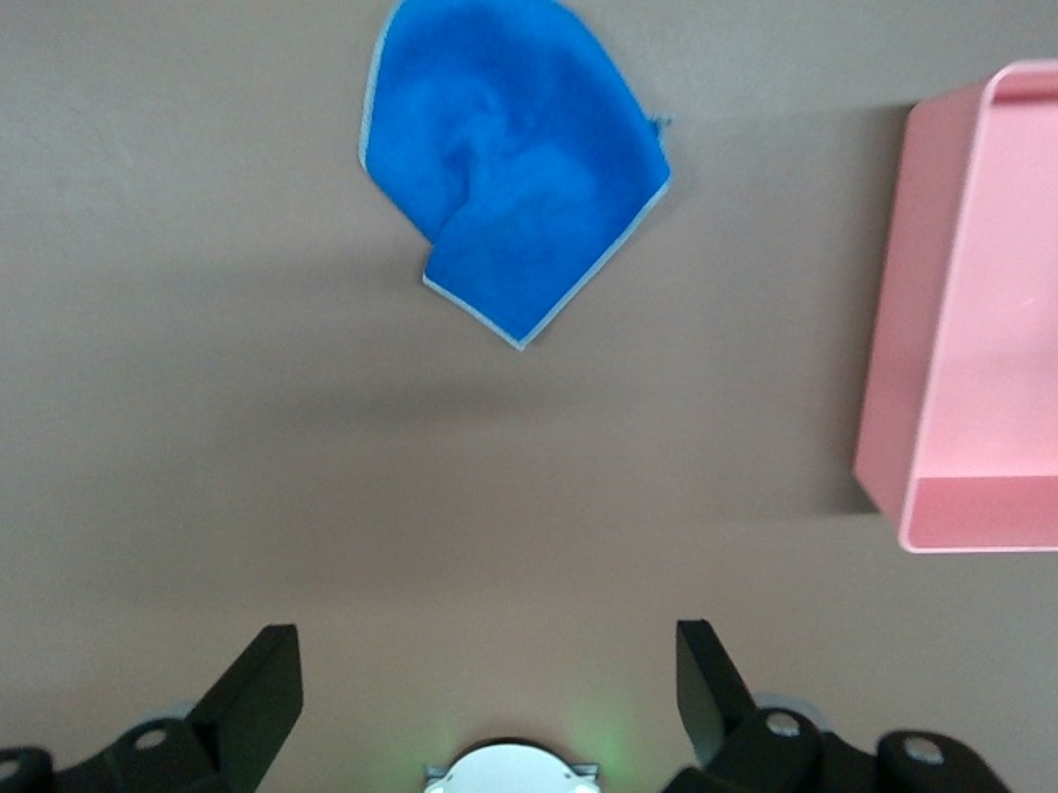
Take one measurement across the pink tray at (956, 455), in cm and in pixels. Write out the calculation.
Actual size: about 31.6 cm
Opposite edges: (956, 91), (956, 550)
Size in pixels = 550 - 91 = 459 px
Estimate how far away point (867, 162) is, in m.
0.467
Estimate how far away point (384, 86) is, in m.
0.459
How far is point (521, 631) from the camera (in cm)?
62.4
